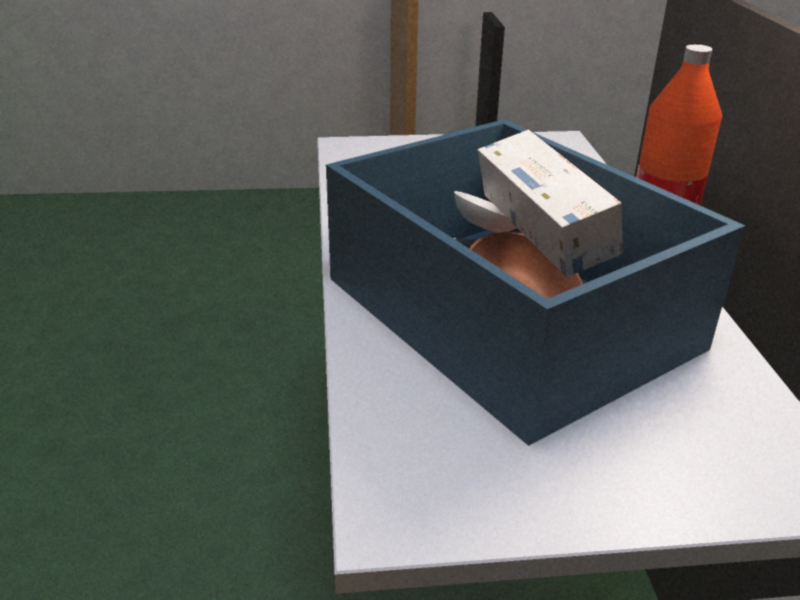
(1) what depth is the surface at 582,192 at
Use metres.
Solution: about 0.879 metres
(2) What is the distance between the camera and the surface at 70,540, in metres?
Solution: about 1.748 metres
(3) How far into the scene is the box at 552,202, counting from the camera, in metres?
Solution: about 0.876 metres
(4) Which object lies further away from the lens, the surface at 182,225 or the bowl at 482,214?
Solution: the surface at 182,225
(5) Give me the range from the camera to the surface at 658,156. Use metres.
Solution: about 1.002 metres
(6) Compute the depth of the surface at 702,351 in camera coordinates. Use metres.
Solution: about 0.952 metres
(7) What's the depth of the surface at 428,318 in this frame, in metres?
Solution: about 0.904 metres
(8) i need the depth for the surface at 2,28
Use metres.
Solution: about 2.880 metres
